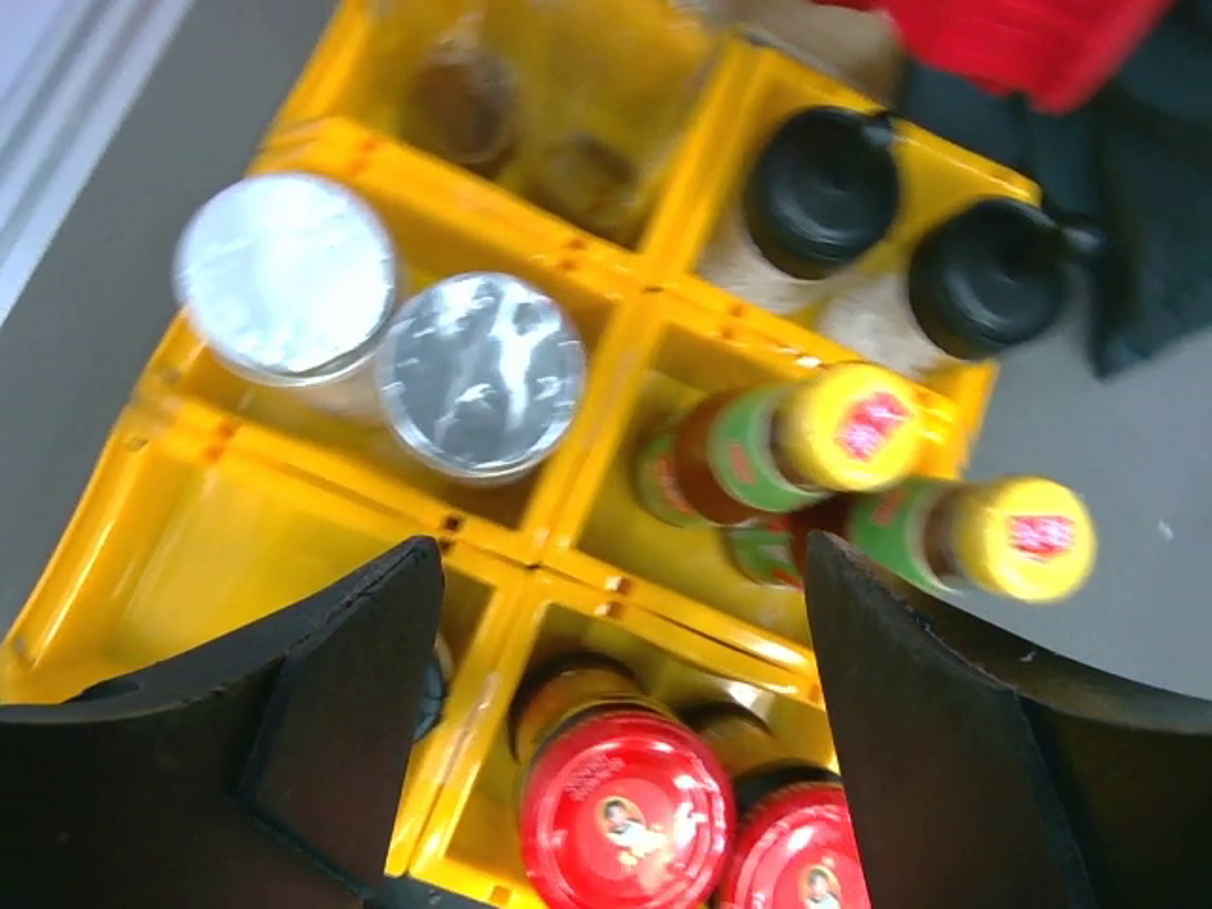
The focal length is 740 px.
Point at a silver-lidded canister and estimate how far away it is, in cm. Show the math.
Position in the image: (481, 358)
Endpoints: (428, 466), (531, 287)
Apparent size = √((531 - 428)² + (466 - 287)²) = 207 px
Actual size ≈ 5.9 cm
Distance from the camera = focal length · actual size / apparent size = 740 · 5.9 / 207 = 21.1 cm
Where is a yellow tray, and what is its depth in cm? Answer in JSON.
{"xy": [468, 856], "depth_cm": 27.1}
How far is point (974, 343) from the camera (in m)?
0.29
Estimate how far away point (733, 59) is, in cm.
31.3
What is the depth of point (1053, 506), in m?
0.19
